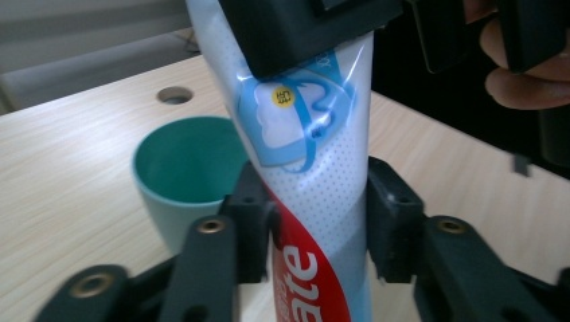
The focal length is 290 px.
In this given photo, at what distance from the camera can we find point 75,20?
126.5cm

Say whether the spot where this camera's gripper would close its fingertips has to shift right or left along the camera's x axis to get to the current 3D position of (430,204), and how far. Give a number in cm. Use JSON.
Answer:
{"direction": "right", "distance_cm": 15.3}

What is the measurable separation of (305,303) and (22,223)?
0.286m

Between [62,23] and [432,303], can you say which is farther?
[62,23]

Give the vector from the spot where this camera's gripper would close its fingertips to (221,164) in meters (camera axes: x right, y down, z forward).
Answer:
(-0.064, -0.005, 0.134)

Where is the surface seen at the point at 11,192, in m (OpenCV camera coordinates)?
(-0.257, 0.029, 0.272)

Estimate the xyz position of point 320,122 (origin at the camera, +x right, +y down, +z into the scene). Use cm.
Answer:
(0.9, -1.0, 7.5)

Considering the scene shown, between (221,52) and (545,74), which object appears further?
(545,74)

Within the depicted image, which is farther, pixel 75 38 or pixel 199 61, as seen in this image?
pixel 75 38

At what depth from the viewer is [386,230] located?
7.5 cm

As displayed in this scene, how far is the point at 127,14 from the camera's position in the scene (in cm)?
140.8

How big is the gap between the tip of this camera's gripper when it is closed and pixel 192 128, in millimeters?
140

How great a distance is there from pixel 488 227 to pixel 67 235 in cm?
40.9

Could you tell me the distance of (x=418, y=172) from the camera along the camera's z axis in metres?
0.363

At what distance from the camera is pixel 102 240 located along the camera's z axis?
248mm

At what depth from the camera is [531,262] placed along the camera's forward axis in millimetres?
284

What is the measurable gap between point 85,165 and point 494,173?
48.9cm

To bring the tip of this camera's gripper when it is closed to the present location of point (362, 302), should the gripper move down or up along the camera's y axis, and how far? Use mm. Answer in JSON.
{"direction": "down", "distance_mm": 36}

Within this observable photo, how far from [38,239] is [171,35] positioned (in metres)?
2.116

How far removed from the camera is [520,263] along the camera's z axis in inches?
11.04

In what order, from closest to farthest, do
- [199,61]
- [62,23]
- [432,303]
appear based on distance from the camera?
[432,303] < [199,61] < [62,23]

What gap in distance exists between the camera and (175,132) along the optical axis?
0.217 metres

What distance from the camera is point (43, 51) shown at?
4.063 ft

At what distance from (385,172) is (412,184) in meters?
0.285

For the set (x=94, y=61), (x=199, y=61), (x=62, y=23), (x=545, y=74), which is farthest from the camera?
(x=94, y=61)

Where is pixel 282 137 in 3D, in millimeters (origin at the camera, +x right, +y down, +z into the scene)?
(-1, -6, 75)

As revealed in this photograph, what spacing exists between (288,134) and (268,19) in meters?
0.028
